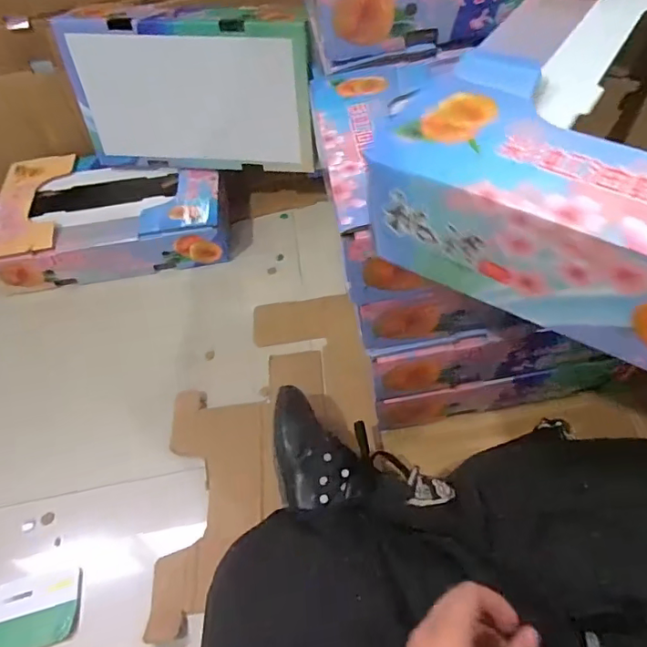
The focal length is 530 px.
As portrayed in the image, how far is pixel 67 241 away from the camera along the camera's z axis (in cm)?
89.3

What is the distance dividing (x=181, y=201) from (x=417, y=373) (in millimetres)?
547

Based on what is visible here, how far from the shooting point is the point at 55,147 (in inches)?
41.40

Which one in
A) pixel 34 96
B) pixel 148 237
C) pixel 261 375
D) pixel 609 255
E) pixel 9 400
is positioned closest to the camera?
pixel 609 255

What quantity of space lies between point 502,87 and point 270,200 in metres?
0.770

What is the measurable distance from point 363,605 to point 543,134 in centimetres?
40.8

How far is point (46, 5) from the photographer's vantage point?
0.920m

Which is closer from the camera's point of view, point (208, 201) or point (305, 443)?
point (305, 443)

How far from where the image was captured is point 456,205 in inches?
11.07

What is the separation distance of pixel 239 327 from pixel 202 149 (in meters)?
0.373

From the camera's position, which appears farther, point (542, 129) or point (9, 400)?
point (9, 400)

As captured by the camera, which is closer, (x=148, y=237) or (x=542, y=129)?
(x=542, y=129)

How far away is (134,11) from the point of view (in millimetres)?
829

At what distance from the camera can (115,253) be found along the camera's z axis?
3.043 ft

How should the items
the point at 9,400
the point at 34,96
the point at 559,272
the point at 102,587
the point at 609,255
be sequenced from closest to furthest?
the point at 609,255 → the point at 559,272 → the point at 102,587 → the point at 34,96 → the point at 9,400

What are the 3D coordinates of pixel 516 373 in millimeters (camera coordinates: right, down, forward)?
(237, 59, 642)

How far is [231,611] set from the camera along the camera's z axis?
1.540 feet

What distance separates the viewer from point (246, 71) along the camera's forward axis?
3.039 ft

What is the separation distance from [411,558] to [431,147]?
0.383 metres

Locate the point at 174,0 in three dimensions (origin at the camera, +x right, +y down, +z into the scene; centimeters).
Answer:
(-25.1, -54.6, 86.2)

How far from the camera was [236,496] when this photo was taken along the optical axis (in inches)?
27.39

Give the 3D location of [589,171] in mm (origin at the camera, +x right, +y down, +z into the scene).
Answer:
(138, -79, 260)

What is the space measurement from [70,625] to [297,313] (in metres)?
0.484
